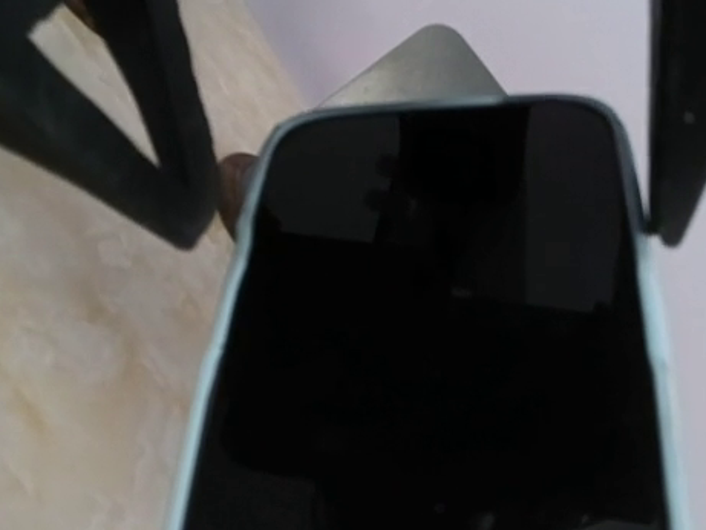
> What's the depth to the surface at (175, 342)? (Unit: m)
~0.308 metres
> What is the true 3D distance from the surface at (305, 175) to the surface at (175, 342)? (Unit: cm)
~17.6 centimetres
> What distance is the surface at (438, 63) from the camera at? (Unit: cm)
~38.9 centimetres
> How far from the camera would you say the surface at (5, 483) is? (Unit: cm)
~21.1 centimetres
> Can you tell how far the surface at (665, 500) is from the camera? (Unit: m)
~0.097 metres
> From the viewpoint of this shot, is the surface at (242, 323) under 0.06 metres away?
no
